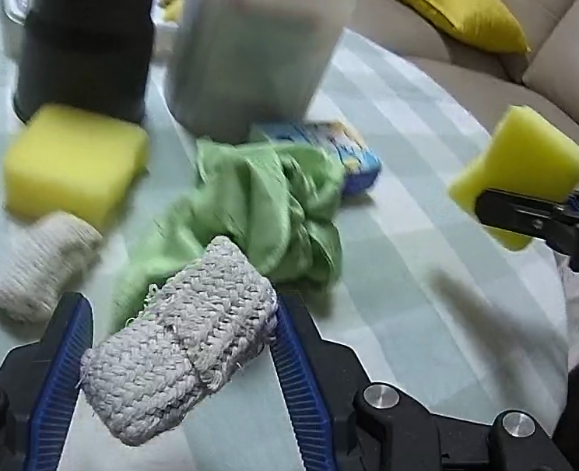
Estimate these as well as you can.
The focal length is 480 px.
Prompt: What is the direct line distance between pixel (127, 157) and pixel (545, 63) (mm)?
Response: 1318 mm.

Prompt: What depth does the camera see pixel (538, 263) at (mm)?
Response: 356 mm.

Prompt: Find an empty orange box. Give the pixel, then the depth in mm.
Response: I don't see an empty orange box.

